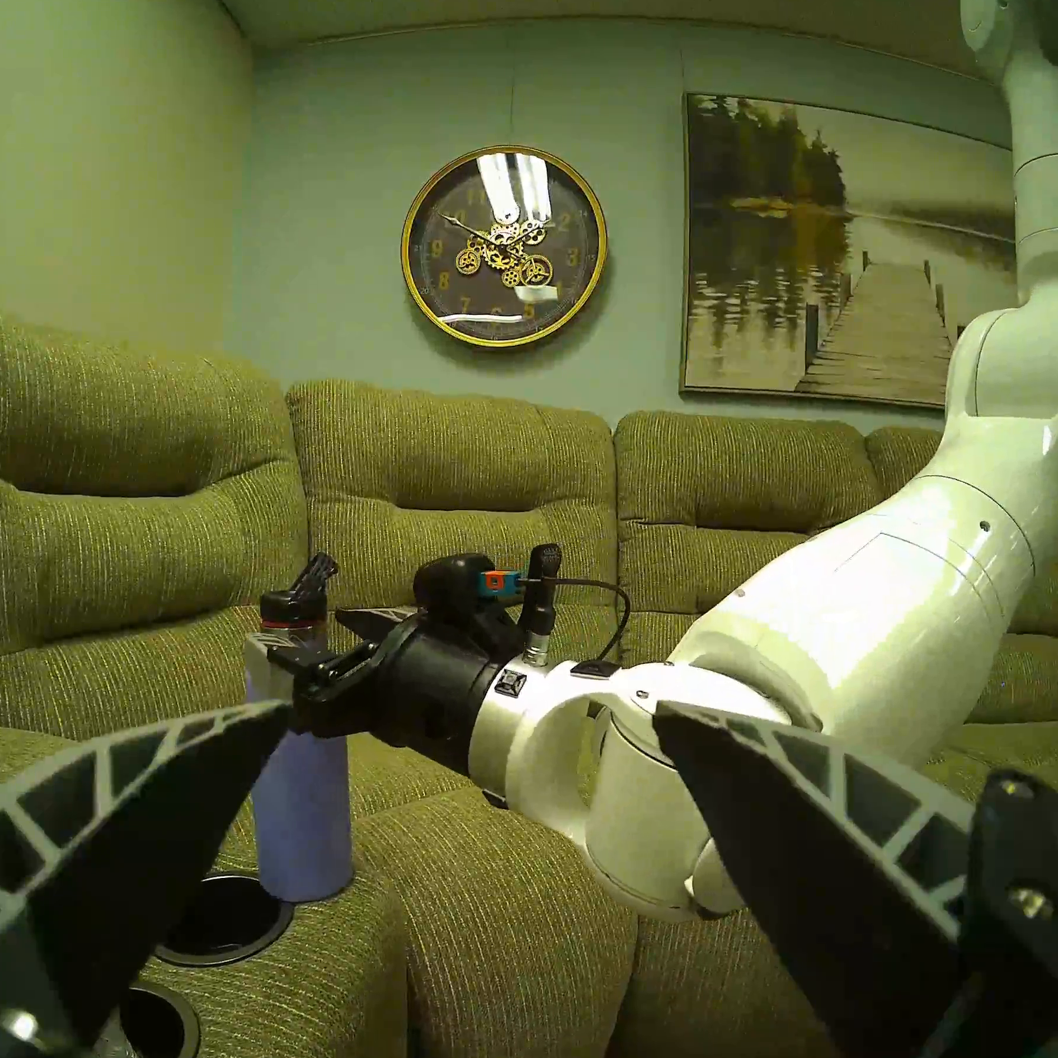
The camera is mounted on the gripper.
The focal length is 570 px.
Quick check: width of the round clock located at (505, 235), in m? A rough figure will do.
0.58m

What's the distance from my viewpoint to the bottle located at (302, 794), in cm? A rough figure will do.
40cm

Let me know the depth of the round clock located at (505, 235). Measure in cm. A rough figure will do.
161cm

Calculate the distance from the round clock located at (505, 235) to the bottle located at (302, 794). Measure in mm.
1649mm

